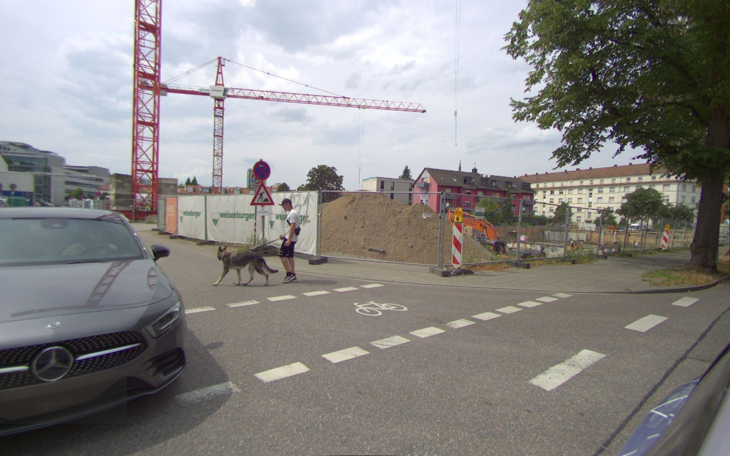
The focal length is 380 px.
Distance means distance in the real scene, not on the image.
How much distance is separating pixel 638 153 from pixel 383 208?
990 cm

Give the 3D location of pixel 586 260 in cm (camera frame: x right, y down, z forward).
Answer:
(830, 132, 1382)

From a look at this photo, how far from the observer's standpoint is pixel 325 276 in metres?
8.55

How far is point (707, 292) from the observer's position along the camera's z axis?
865 cm

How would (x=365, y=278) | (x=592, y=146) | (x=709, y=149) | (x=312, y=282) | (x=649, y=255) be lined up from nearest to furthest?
(x=312, y=282), (x=365, y=278), (x=709, y=149), (x=592, y=146), (x=649, y=255)

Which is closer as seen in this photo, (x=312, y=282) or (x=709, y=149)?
(x=312, y=282)

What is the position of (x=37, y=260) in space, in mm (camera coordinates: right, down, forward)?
(-4050, 443, 4735)

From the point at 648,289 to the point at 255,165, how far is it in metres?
10.7

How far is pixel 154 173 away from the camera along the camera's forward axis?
38.1m

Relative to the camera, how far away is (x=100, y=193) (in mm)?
42964

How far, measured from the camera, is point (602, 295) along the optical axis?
25.0 ft

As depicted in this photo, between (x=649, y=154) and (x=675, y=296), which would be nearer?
(x=675, y=296)

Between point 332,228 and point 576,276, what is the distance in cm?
945

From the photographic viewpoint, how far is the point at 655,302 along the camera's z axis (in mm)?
7223

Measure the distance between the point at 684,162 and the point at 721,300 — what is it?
638 cm

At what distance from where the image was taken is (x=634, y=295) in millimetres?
7695

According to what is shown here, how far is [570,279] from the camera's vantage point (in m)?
8.73

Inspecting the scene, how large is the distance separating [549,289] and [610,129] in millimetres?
12357

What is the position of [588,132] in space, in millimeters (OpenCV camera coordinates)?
(9952, -3833, 16444)

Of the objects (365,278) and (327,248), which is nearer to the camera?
(365,278)

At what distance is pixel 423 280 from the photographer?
833 cm

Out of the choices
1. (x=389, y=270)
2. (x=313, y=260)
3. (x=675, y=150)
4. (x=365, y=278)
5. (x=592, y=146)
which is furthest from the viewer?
(x=592, y=146)

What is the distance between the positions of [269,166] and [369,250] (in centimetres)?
521
